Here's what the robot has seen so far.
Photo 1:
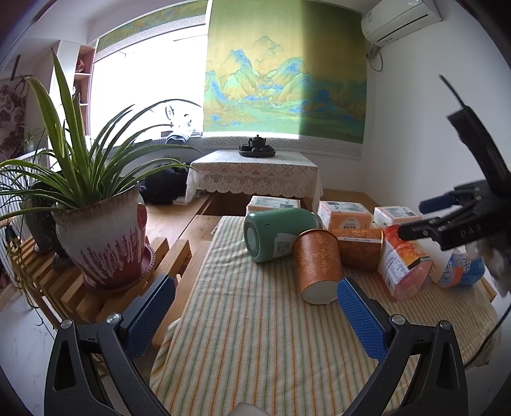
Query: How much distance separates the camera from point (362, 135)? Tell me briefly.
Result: Roughly 1551 mm.
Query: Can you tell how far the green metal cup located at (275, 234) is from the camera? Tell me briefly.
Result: I'd say 280 mm.
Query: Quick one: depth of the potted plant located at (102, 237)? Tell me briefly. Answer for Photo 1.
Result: That's 190 mm.
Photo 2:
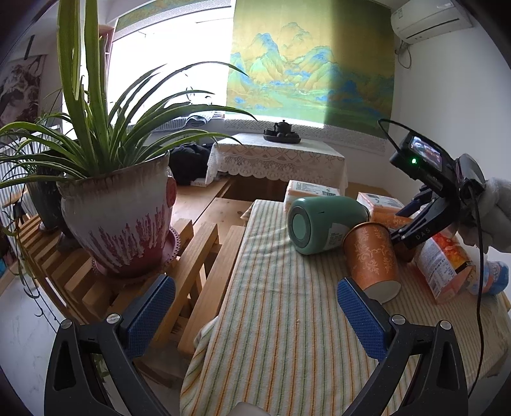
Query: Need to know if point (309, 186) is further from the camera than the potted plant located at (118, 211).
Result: yes
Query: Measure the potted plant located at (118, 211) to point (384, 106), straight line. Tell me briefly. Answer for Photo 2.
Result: It comes to 1970 mm.
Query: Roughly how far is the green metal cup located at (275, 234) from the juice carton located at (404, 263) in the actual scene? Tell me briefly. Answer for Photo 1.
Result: About 191 mm, straight-line.
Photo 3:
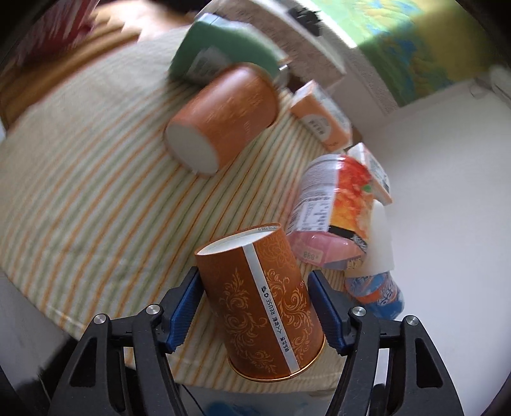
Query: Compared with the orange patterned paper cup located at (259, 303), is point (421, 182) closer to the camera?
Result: no
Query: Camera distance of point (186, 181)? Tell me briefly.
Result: Depth: 154 mm.
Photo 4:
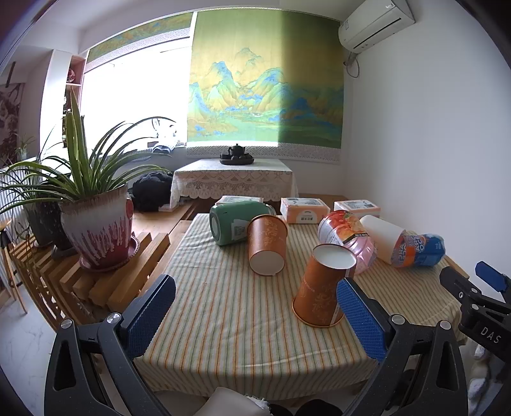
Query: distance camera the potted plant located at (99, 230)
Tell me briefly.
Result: Somewhere near 251 mm.
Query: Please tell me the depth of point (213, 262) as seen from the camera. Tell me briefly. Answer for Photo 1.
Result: Roughly 306 mm.
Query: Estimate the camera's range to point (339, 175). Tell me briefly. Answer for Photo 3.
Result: I'd estimate 170 mm.
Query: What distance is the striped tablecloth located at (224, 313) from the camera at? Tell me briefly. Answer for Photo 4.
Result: Looks like 227 mm.
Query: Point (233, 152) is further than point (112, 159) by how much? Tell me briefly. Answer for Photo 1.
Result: 1247 mm.
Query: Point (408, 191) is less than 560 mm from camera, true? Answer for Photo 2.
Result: no
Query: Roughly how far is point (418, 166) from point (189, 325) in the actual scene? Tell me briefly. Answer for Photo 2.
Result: Somewhere around 312 mm.
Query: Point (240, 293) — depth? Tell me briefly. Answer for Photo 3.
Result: Roughly 90 mm from the viewpoint.
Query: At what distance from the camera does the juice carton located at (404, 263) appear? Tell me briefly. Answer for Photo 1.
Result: I'd say 204 mm.
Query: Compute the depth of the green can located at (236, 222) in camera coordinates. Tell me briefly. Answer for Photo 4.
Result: About 353 mm.
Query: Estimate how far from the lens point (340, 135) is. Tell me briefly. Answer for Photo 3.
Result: Somewhere near 281 mm.
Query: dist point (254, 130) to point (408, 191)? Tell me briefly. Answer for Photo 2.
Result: approx 1408 mm
